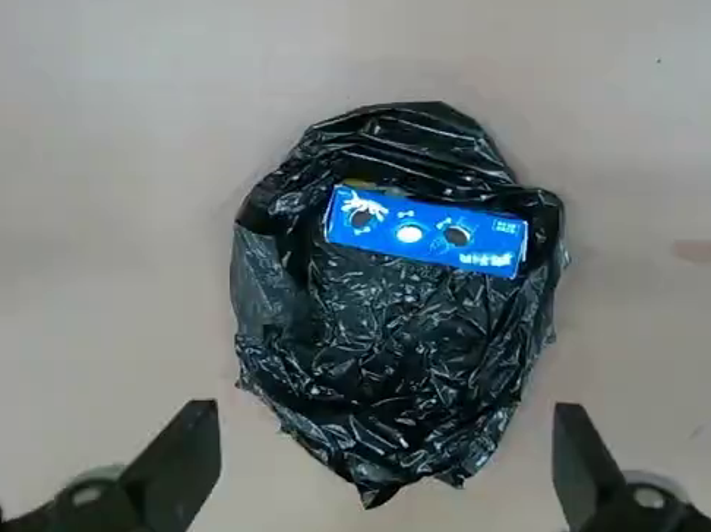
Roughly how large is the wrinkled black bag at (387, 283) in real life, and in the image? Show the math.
Real size ≈ 32.1 cm
Endpoints: (269, 174), (517, 403)
Size in the image = √((517 − 269)² + (403 − 174)²) = 338 px
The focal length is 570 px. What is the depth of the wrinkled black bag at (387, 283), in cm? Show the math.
Distance = focal length × real size / size in the image = 570 × 32.1 / 338 = 54.1 cm
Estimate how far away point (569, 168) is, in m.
0.556
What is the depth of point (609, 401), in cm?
60.6
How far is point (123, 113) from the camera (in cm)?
54.7
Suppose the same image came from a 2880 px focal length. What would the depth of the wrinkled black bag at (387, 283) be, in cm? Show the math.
Distance = focal length × real size / size in the image = 2880 × 32.1 / 338 = 273.5 cm
